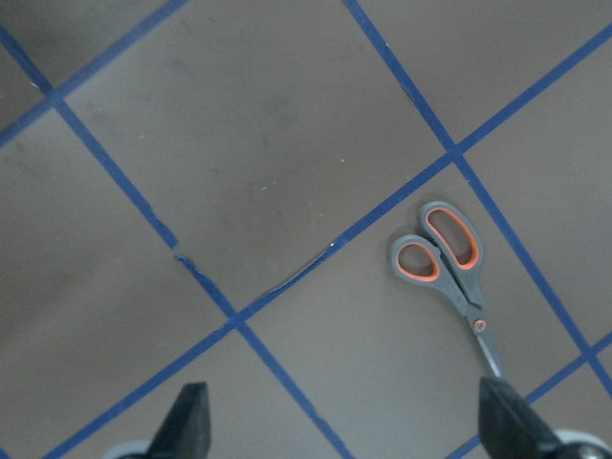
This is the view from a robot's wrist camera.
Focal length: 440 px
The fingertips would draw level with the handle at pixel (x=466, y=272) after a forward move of 0.236 m.
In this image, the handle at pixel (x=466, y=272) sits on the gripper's right.
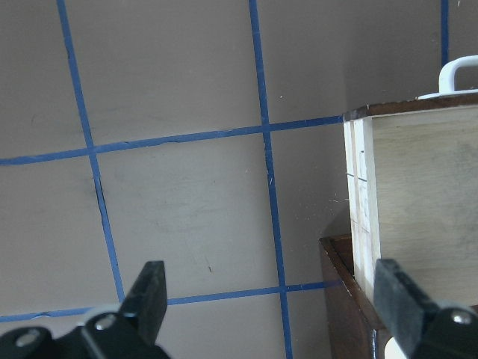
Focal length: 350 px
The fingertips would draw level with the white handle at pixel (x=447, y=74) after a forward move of 0.186 m.
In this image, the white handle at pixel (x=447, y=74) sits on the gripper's right.
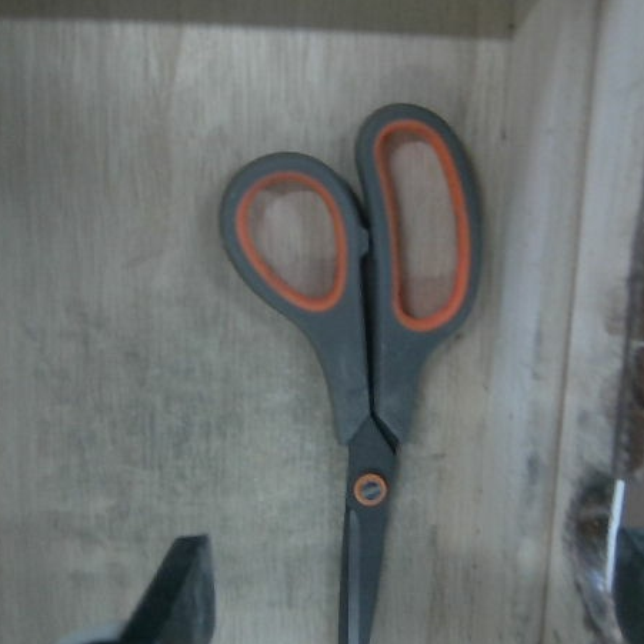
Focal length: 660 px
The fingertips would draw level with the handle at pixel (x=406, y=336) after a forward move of 0.050 m.
